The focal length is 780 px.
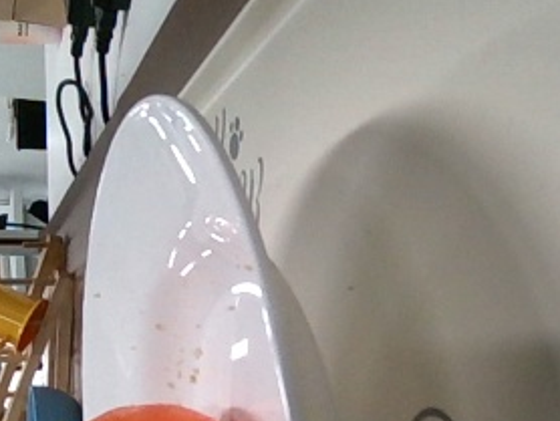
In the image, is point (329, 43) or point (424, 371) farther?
point (329, 43)

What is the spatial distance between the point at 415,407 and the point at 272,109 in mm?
161

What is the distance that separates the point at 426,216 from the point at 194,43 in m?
0.29

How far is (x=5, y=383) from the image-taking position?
1.07 m

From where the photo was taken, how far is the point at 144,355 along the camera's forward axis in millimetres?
289

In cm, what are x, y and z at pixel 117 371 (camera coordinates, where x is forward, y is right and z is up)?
(30.1, -6.1, -6.2)

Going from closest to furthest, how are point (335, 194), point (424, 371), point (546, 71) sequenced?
point (546, 71) → point (424, 371) → point (335, 194)

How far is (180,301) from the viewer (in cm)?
26.9

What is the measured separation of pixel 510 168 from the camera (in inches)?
7.04

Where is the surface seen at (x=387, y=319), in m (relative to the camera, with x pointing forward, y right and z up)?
(0.230, 0.032, -0.033)

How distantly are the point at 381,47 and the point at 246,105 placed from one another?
0.433 feet

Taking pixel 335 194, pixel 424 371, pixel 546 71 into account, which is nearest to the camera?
pixel 546 71

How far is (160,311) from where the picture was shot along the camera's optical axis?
277 millimetres

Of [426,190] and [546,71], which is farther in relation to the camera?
[426,190]

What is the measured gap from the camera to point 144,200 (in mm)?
255

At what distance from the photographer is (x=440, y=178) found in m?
0.21

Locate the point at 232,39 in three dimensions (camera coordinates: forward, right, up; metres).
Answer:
(0.365, -0.020, 0.075)

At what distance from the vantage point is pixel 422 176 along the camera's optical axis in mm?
216

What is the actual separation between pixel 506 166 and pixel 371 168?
69mm

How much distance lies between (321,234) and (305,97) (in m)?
0.06

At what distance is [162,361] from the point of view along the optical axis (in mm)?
284

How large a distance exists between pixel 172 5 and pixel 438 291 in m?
0.37

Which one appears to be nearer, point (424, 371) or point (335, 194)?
point (424, 371)
